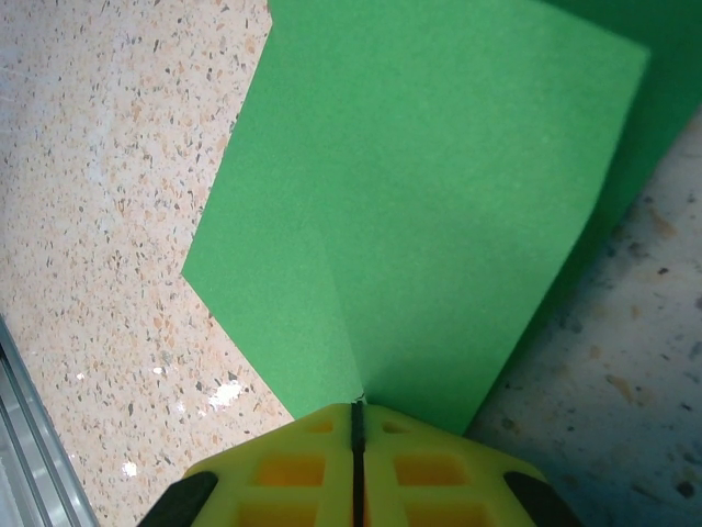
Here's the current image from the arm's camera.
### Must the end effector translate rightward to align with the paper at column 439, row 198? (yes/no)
yes

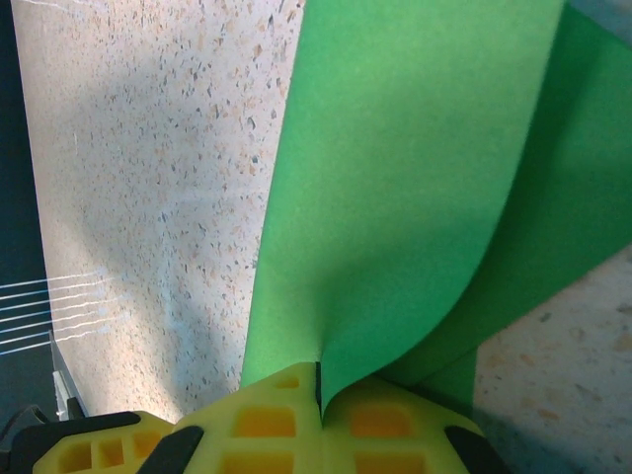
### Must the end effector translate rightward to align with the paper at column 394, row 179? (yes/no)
yes

